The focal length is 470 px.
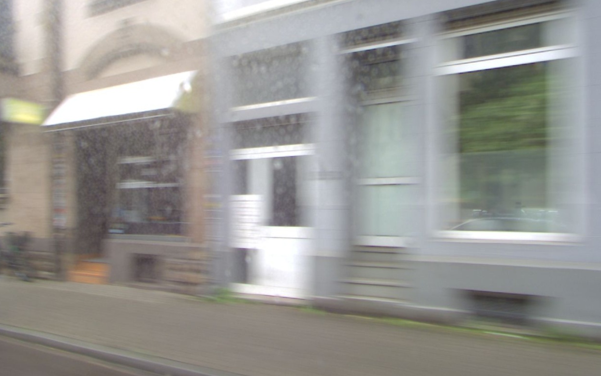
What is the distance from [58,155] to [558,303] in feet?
27.7

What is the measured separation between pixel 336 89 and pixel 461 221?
2306mm

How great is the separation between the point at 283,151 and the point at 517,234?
10.5 ft

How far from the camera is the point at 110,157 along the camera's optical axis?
9603 mm

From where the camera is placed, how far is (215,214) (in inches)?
287

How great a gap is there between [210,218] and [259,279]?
1.23 m

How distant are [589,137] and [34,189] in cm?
904

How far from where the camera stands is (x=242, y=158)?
745cm

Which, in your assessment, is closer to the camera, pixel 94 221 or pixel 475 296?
pixel 475 296

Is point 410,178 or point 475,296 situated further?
point 410,178

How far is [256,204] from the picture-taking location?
7323 millimetres

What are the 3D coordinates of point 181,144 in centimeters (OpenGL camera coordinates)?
(-325, 114, -1268)

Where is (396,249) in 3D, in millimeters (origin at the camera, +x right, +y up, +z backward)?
(1361, -856, -7035)

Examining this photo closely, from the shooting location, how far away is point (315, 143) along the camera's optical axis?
673 centimetres

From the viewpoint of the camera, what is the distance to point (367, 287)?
6494 mm

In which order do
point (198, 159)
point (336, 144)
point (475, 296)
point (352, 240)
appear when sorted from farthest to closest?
1. point (198, 159)
2. point (352, 240)
3. point (336, 144)
4. point (475, 296)

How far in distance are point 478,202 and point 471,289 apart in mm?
1042

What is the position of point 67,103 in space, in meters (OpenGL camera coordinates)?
(-4.42, 1.56, -8.60)

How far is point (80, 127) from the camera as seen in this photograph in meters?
8.93

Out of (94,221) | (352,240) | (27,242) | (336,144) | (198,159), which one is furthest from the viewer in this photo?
(94,221)

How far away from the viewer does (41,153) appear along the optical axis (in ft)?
29.1

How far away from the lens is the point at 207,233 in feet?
24.4

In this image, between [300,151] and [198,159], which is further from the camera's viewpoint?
[198,159]
